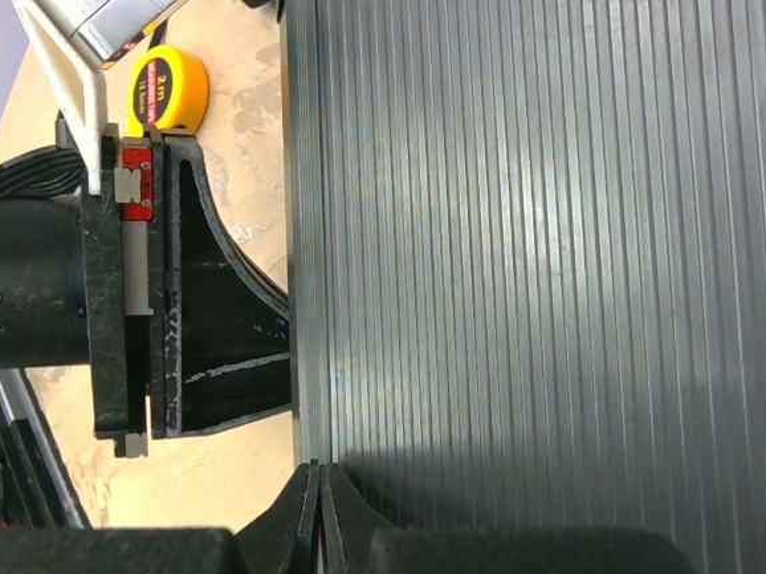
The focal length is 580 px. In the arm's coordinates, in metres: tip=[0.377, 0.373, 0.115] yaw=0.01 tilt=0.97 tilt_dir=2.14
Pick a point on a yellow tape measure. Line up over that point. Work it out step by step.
Yellow tape measure: at (168, 92)
Spot straight below the gripper: (320, 467)
Error right in the picture: about -0.178 m
Error up in the picture: about 0.180 m
Picture right, in the arm's axes = (cos(yaw), sin(yaw)) = (cos(0.01), sin(0.01)) = (1.000, 0.010)
Picture up, in the arm's axes = (-sin(yaw), cos(yaw)) = (-0.010, 1.000)
Move = error right * picture right + error up * picture up = -0.178 * (1.000, 0.010) + 0.180 * (-0.010, 1.000) = (-0.180, 0.178) m
Target = tip + move = (0.377, 0.373) + (-0.180, 0.178) = (0.197, 0.551) m
Length of the move = sqrt((-0.180)^2 + 0.178^2) = 0.253 m
Lined up before moving (within 0.02 m)? 0.253 >= 0.02, so no
